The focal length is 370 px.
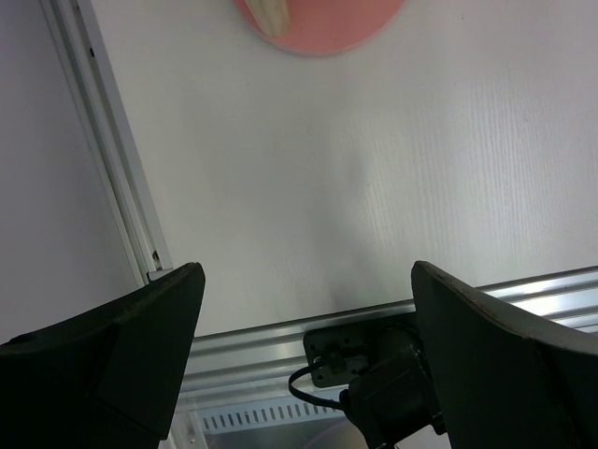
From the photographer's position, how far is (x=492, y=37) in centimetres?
34.0

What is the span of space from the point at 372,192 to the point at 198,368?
0.960 ft

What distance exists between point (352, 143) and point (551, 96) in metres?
0.195

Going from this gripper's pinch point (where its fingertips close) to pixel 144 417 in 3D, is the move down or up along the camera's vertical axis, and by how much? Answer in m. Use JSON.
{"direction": "down", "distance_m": 0.033}

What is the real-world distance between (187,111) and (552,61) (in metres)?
0.359

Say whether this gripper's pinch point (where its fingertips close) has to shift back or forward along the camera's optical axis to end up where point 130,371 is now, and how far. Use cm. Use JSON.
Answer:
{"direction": "back", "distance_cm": 5.9}

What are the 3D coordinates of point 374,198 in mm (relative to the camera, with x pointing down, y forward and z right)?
(-27, 381, 74)

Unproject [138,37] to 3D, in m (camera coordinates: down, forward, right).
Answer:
(-0.188, 0.363, -0.166)

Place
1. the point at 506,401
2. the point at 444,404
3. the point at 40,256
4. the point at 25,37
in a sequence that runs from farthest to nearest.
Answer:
the point at 25,37 → the point at 40,256 → the point at 444,404 → the point at 506,401

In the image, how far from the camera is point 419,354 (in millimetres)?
312

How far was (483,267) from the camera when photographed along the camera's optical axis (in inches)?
15.36

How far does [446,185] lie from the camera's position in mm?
374

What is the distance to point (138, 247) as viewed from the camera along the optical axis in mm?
433

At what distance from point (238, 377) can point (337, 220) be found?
0.743ft

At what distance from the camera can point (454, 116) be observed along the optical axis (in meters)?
0.358

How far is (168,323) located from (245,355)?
344mm

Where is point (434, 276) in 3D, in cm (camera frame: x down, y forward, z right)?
(1.7, 12.4, 4.4)

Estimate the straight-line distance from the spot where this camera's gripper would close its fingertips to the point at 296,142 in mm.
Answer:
248

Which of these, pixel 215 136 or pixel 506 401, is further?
pixel 215 136

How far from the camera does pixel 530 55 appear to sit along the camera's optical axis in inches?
13.43

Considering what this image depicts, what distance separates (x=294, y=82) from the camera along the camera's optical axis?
0.361 meters

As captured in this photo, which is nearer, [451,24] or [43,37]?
[451,24]

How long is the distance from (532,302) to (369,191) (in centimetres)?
21.8

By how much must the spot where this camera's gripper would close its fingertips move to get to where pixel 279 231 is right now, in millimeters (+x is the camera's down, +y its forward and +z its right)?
(-12, 247, -27)

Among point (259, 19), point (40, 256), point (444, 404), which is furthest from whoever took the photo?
point (40, 256)

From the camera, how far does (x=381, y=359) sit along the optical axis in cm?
35.5

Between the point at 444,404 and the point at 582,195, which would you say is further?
the point at 582,195
